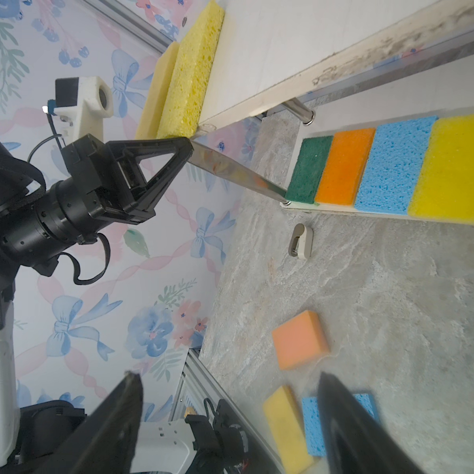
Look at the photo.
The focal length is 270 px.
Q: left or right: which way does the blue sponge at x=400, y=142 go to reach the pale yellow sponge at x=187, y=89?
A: Left.
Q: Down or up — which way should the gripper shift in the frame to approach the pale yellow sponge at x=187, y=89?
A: Up.
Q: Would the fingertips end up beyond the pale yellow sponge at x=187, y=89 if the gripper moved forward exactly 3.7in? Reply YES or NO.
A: NO.
